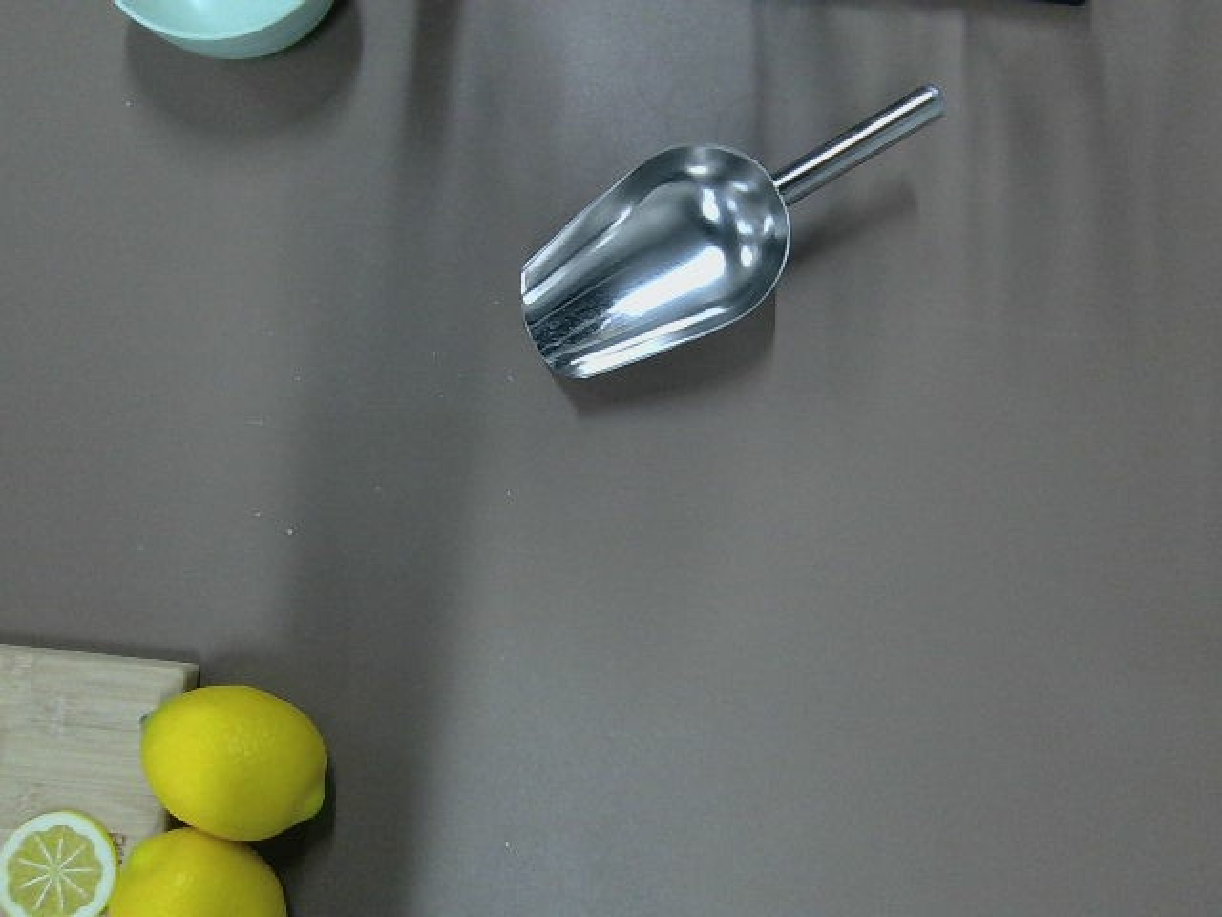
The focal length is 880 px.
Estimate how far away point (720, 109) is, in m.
0.502
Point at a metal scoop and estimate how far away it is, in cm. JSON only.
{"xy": [680, 249], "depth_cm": 46.0}
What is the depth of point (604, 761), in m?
0.458
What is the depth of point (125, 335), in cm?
48.4
